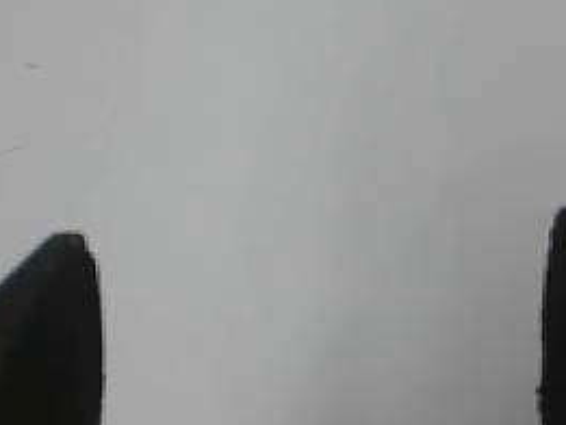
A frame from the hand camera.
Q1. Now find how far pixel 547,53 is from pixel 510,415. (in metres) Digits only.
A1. 0.139

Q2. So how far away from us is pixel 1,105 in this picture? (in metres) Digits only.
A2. 0.400

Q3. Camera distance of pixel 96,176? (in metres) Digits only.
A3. 0.384

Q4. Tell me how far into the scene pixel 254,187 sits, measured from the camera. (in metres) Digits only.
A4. 0.378

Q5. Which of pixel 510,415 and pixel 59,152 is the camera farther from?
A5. pixel 59,152

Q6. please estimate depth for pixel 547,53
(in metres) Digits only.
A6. 0.397

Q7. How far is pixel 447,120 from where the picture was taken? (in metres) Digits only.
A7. 0.386

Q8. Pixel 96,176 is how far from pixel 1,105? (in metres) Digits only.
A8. 0.050

